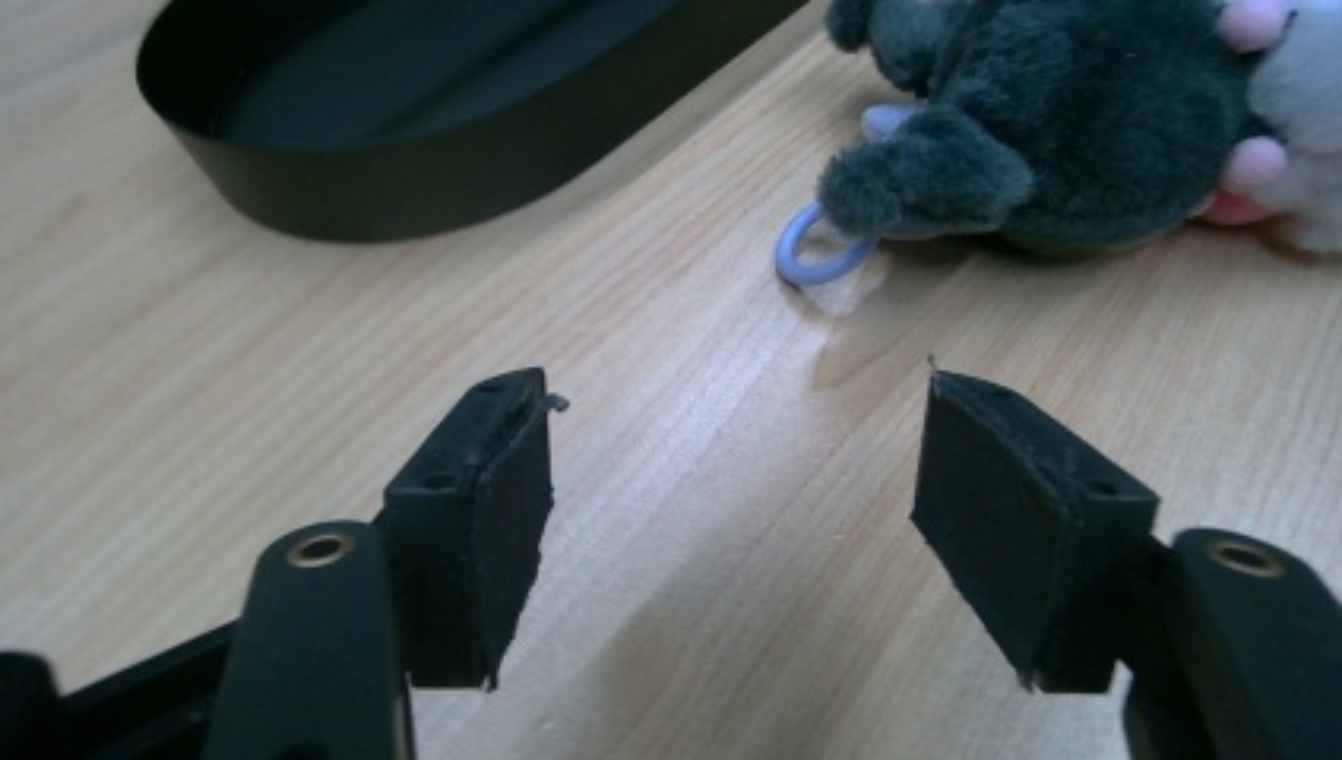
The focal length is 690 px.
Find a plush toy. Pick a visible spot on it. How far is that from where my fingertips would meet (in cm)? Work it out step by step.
Where the fingertips would meet: pixel (729, 426), depth: about 11.4 cm
Plush toy: pixel (1084, 121), depth: about 13.3 cm
Forward = object depth - fingertip depth = 13.3 - 11.4 = 1.9 cm
Right of the fingertips: about 7.1 cm
Down from the fingertips: about -5.8 cm
Total distance = sqrt(forward^2 + right^2 + down^2) = sqrt(1.9^2 + 7.1^2 + (-5.8)^2) = 9.4 cm
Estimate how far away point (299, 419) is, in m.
0.156
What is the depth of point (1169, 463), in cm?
13.2
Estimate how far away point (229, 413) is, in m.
0.158
